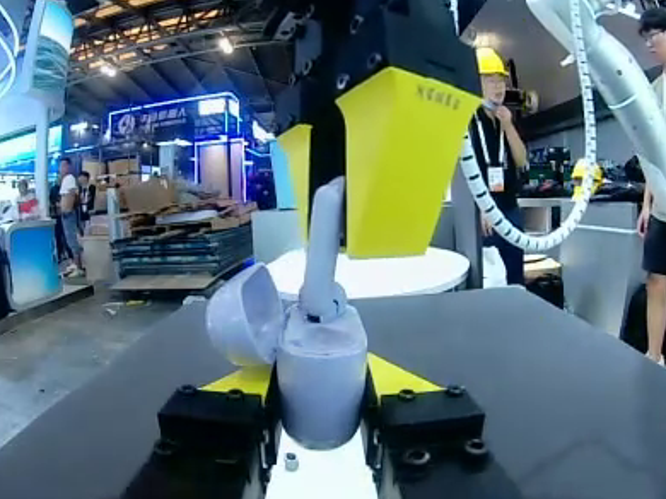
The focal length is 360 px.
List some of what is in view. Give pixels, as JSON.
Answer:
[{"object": "earbud", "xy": [325, 253]}]

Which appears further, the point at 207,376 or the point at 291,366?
the point at 207,376

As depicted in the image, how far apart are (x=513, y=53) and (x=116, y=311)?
6037 millimetres

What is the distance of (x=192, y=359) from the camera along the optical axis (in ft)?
1.377

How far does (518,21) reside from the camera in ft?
12.393

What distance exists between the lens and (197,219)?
2.905 metres

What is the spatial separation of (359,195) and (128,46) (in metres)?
6.615

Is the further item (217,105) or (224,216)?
(217,105)

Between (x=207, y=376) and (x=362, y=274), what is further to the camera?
(x=362, y=274)

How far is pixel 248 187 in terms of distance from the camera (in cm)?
527.5

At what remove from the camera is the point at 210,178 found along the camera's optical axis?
16.971 feet

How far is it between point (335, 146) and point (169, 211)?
10.433ft

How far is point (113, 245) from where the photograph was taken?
281.0 centimetres

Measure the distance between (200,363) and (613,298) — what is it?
2132 millimetres

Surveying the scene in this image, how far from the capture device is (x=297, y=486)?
0.205 m

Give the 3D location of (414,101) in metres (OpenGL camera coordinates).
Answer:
(0.015, 0.026, -0.059)

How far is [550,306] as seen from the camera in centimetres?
53.0

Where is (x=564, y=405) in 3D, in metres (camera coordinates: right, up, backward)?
(0.217, -0.151, -0.264)
